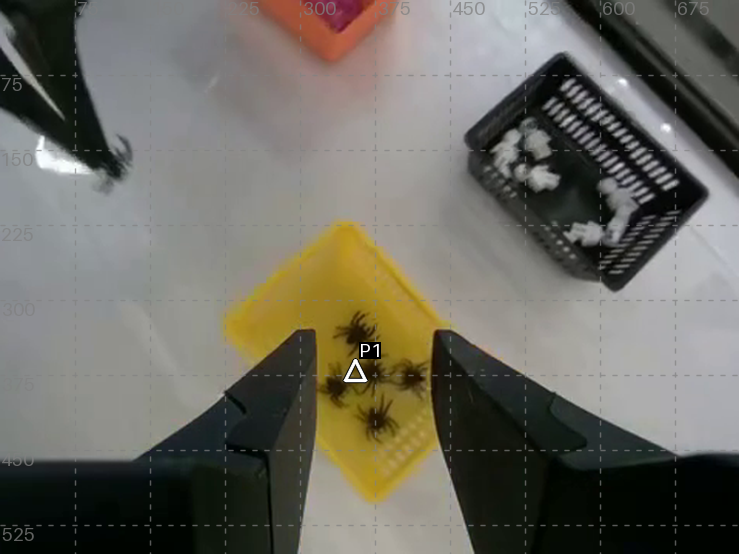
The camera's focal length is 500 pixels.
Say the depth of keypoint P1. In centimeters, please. Around 37.5 cm.
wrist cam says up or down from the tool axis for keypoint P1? Down.
